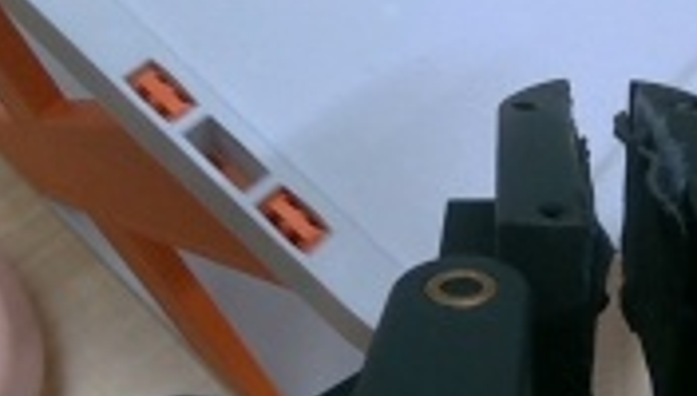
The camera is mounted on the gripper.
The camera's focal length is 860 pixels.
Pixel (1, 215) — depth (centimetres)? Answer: 29.9 cm
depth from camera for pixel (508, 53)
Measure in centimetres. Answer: 13.0 cm
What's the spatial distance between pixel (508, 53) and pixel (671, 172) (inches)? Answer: 2.0 in
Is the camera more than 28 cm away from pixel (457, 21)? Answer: no
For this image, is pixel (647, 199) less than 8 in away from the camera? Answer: yes
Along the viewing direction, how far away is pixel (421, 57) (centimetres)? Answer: 13.2 cm
